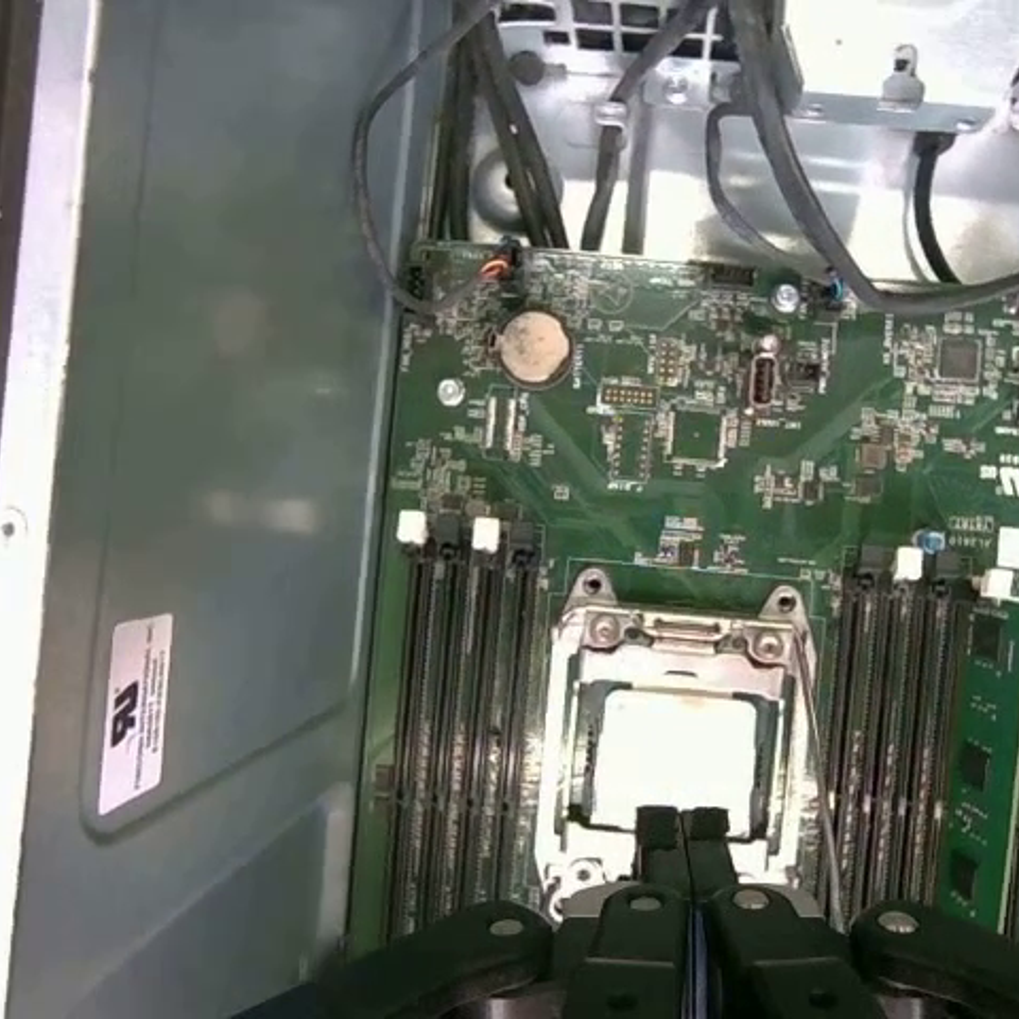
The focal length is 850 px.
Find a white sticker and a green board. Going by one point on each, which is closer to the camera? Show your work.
White sticker: at (141, 642), depth ≈ 13.6 cm
Green board: at (901, 429), depth ≈ 24.4 cm
Compare the depths: 13.6 < 24.4
Closer to the camera: white sticker
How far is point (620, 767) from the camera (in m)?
0.236
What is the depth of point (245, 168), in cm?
15.6
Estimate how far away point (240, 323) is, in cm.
15.9
